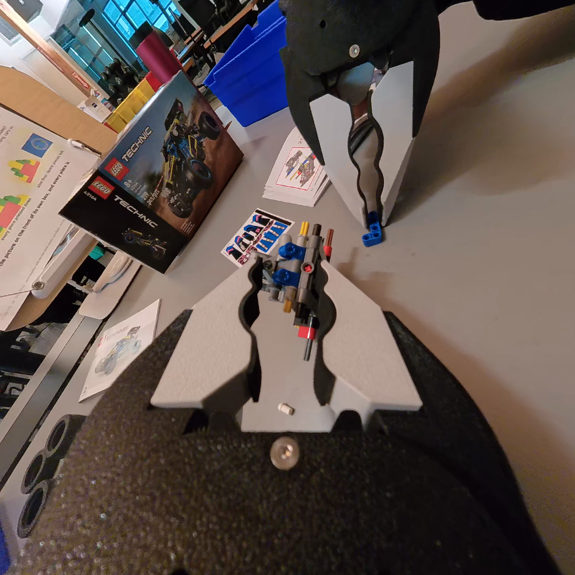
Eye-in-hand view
**Question:** How far does the beam located at <373, 233> lie from the point of view of this shot?
**Answer:** About 19.9 centimeters.

**Question:** What is the depth value of the grey table located at <466, 311>?
**Answer:** About 14.6 centimeters.

**Question:** Based on this photo, what's the distance between the lego box located at <149, 193> and the grey table located at <466, 311>?
**Answer:** About 38.5 centimeters.

**Question:** From the camera, how far is the lego box located at <149, 193>?
**Answer:** About 33.7 centimeters.

**Question:** Measure how far the spot at <504, 122> and the beam located at <373, 233> are from each other.
**Answer:** About 13.6 centimeters.

**Question:** What is the distance between the camera and the spot at <32, 180>?
**Answer:** About 34.1 centimeters.

**Question:** Quick one: the spot at <504, 122> or the spot at <3, 253>, which is farther out from the camera?
**Answer:** The spot at <3, 253>.

